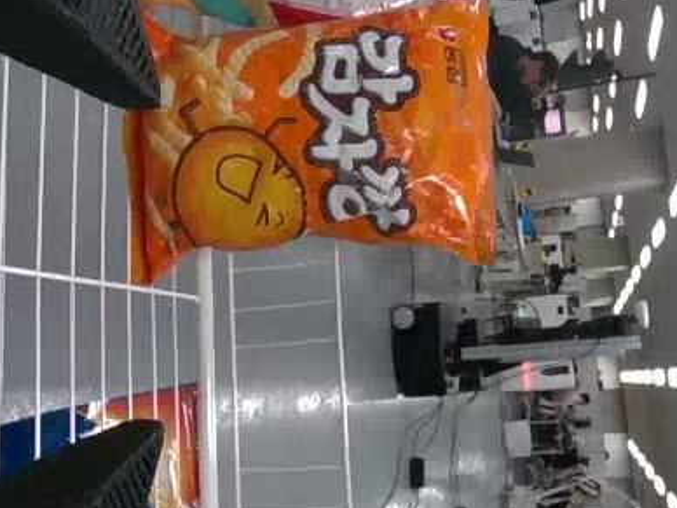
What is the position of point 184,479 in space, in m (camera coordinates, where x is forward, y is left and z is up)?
(0.462, 0.099, -0.147)

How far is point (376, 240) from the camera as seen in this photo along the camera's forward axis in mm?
418

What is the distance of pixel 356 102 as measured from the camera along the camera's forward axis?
0.40 meters

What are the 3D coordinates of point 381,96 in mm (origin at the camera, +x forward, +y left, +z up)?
(403, -26, 92)

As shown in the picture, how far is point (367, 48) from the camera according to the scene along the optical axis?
0.41m

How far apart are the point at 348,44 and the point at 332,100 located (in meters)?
0.04

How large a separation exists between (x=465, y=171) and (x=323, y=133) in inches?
3.44

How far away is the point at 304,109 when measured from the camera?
1.323ft

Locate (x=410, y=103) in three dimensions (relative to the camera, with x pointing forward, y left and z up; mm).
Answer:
(404, -43, 89)

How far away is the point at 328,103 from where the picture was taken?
0.40 m

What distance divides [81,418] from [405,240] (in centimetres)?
22.0

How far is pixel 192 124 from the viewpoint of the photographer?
1.317ft

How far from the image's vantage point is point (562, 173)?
6.12 metres

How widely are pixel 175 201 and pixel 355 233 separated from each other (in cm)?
10.5

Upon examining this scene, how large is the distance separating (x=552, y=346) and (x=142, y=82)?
4102 millimetres

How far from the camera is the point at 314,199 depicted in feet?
1.34

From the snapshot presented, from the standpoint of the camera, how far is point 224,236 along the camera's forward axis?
41.1cm

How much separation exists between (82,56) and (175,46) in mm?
283
